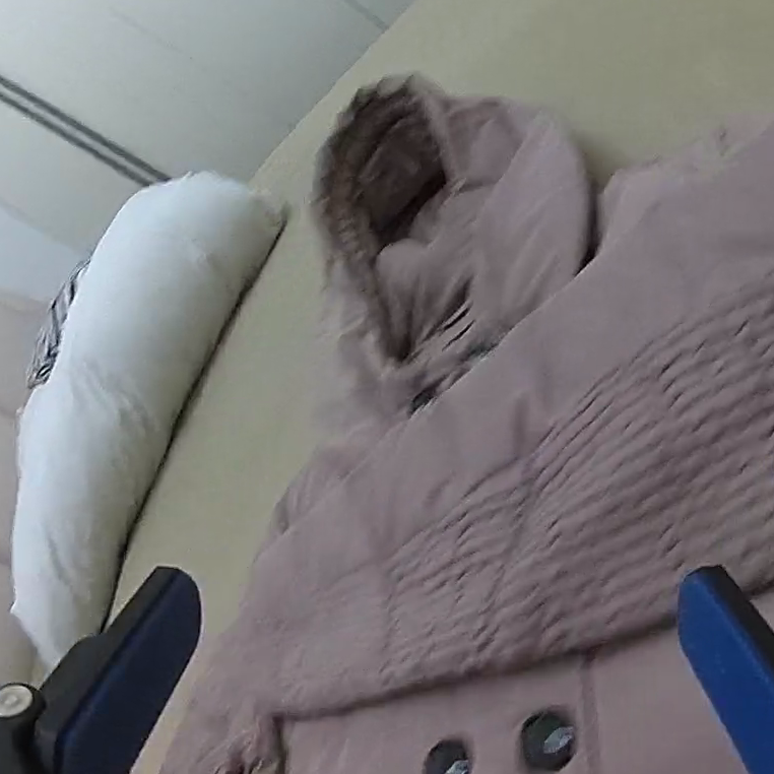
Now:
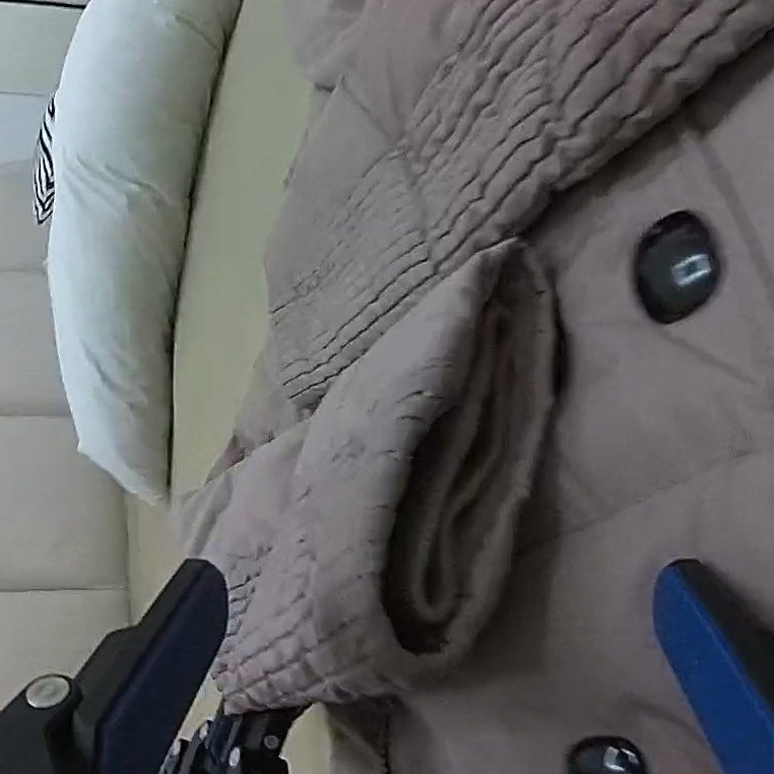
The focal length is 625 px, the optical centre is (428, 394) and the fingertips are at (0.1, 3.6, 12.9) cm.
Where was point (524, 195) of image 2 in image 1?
[456, 671]
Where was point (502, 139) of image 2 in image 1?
[454, 620]
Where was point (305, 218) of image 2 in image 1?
[297, 576]
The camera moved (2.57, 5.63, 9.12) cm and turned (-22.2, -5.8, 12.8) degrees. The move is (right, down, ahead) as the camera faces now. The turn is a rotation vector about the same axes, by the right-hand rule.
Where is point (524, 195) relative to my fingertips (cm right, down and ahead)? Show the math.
In image 1: (456, 671)
Lens distortion: too large to triangulate
Estimated depth ≈ 15.5 cm
Right of the camera ≈ 2.5 cm
Down from the camera ≈ -5.2 cm
From the fingertips = (right, down, depth) − fingertips = (2.5, -5.2, 15.5) − (0.1, 3.6, 12.9) = (2.4, -8.8, 2.6) cm
If I closed now, would that point be between the fingertips? no
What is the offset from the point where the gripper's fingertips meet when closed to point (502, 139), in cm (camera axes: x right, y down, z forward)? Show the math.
In image 1: (454, 620)
Lens distortion: too large to triangulate
Estimated depth ≈ 15.7 cm
Right of the camera ≈ 2.0 cm
Down from the camera ≈ -6.8 cm
From the fingertips = (right, down, depth) − fingertips = (2.0, -6.8, 15.7) − (0.1, 3.6, 12.9) = (1.9, -10.4, 2.8) cm
If I closed now, would that point be between the fingertips? no
